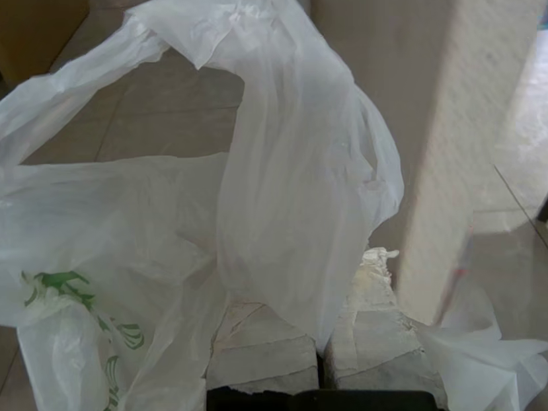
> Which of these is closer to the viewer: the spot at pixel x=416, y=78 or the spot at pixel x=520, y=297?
the spot at pixel x=416, y=78
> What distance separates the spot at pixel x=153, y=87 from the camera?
1.732 meters
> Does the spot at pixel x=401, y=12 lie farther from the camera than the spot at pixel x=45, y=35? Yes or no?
no
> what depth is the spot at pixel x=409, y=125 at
0.256 meters
